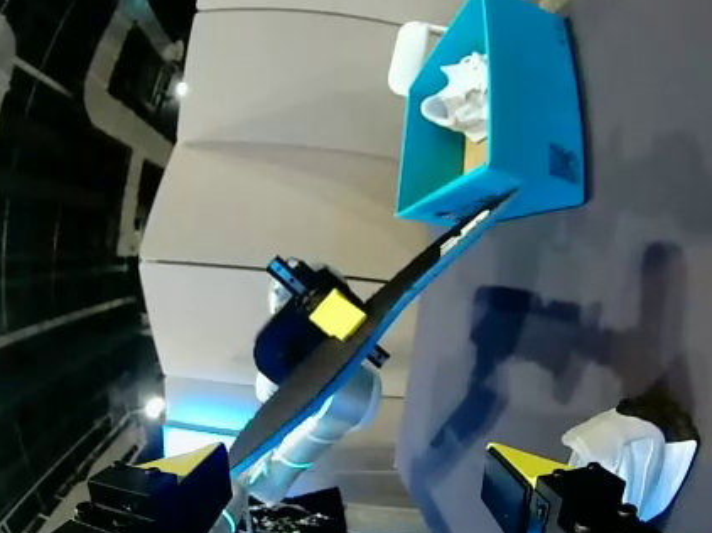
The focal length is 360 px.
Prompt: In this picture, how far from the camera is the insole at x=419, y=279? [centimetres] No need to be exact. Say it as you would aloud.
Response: twenty centimetres

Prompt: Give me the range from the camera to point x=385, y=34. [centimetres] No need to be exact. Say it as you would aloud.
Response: one hundred sixty-six centimetres

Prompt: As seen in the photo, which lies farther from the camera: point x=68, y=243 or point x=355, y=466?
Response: point x=68, y=243

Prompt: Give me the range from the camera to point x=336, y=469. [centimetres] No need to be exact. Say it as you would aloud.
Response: one hundred ninety-one centimetres

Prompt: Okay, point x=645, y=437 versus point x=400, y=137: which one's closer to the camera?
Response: point x=645, y=437

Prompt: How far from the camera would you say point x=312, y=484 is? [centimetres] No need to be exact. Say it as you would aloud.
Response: one hundred eighty-seven centimetres

